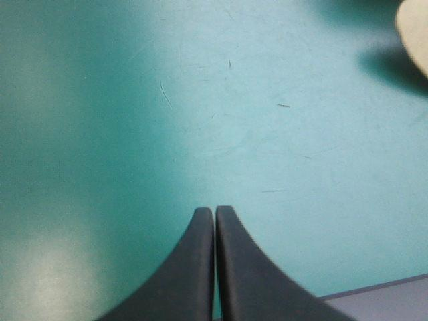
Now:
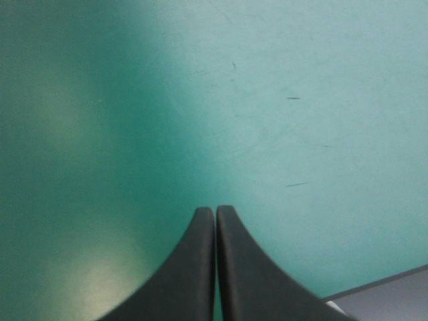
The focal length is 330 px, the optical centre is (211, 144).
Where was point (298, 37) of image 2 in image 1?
[296, 46]
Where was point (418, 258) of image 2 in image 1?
[379, 277]
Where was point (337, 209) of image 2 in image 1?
[309, 220]
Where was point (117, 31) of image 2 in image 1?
[113, 9]
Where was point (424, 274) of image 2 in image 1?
[383, 293]
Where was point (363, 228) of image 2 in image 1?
[331, 242]
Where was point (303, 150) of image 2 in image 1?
[285, 158]
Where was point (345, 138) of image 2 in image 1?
[327, 152]
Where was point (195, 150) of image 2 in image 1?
[178, 143]
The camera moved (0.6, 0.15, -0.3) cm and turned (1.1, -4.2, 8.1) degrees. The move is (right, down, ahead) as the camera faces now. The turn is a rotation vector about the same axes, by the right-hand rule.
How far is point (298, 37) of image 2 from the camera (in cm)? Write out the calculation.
Same point in image 1: (296, 46)
Lens distortion: small
With the camera's turn undone = (296, 46) rotated by (-1.1, 4.2, -8.1) degrees = (307, 38)
Parallax in x = 307 - 298 = 9 px, too small to triangulate
Depth by eye ~ 25.6 cm
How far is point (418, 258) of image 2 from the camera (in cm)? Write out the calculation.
Same point in image 1: (379, 277)
Lens distortion: small
With the camera's turn undone = (379, 277) rotated by (-1.1, 4.2, -8.1) degrees = (431, 262)
Parallax in x = 431 - 418 = 13 px
Pixels from centre = 431 - 211 = 220 px
Depth = (focal length * move right - pixels from centre * move ahead) / parallax = (330 * 0.6 - 220 * (-0.3)) / 13 = (198 - (-66)) / 13 = 264 / 13 = 20.3 cm
